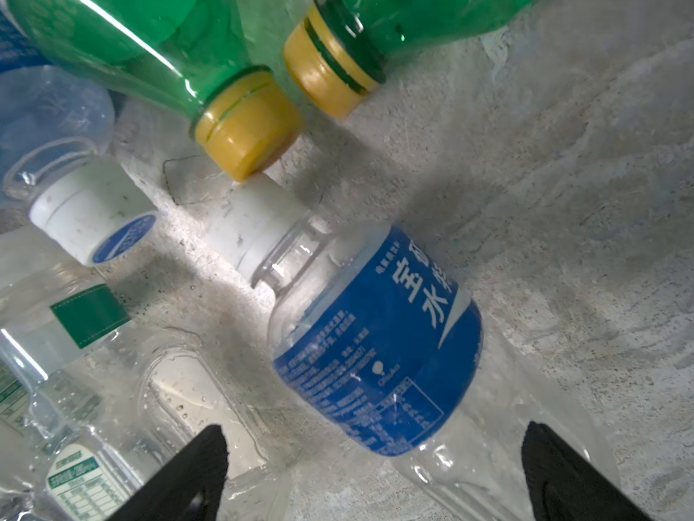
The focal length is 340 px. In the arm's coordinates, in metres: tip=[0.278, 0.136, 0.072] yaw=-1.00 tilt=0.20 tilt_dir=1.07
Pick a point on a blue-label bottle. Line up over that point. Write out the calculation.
Blue-label bottle: pixel (377, 351)
Going straight down, the gripper lands at: (370, 429)
Error right in the image ≈ 0.002 m
Error up in the image ≈ 0.025 m
Image right, in the arm's axes = (cos(yaw), sin(yaw)) = (cos(-1.00), sin(-1.00)) = (0.540, -0.841)
Image up, in the arm's axes = (-sin(yaw), cos(yaw)) = (0.841, 0.540)
Move = error right × image right + error up × image up = 0.002 × (0.540, -0.841) + 0.025 × (0.841, 0.540) = (0.022, 0.012) m
Goal = tip + move = (0.278, 0.136) + (0.022, 0.012) = (0.300, 0.148) m
Length of the move = √(0.022² + 0.012²) = 0.025 m
Lined up before the move (within 0.02 m)? 0.025 ≥ 0.02, so no
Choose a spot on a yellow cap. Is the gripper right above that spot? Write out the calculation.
Yellow cap: pixel (247, 124)
Going straight down, the gripper lands at: (370, 429)
Error right in the image ≈ -0.036 m
Error up in the image ≈ 0.080 m
Image right, in the arm's axes = (cos(yaw), sin(yaw)) = (cos(-1.00), sin(-1.00)) = (0.540, -0.841)
Image up, in the arm's axes = (-sin(yaw), cos(yaw)) = (0.841, 0.540)
Move = error right × image right + error up × image up = -0.036 × (0.540, -0.841) + 0.080 × (0.841, 0.540) = (0.048, 0.073) m
Goal = tip + move = (0.278, 0.136) + (0.048, 0.073) = (0.326, 0.209) m
Length of the move = √(0.048² + 0.073²) = 0.087 m
Lined up (within 0.02 m)? 0.087 ≥ 0.02, so no
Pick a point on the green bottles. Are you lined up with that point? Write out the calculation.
Green bottles: pixel (129, 25)
Going straight down, the gripper lands at: (370, 429)
Error right in the image ≈ -0.064 m
Error up in the image ≈ 0.103 m
Image right, in the arm's axes = (cos(yaw), sin(yaw)) = (cos(-1.00), sin(-1.00)) = (0.540, -0.841)
Image up, in the arm's axes = (-sin(yaw), cos(yaw)) = (0.841, 0.540)
Move = error right × image right + error up × image up = -0.064 × (0.540, -0.841) + 0.103 × (0.841, 0.540) = (0.052, 0.109) m
Goal = tip + move = (0.278, 0.136) + (0.052, 0.109) = (0.330, 0.245) m
Length of the move = √(0.052² + 0.109²) = 0.121 m
Lined up (within 0.02 m)? 0.121 ≥ 0.02, so no
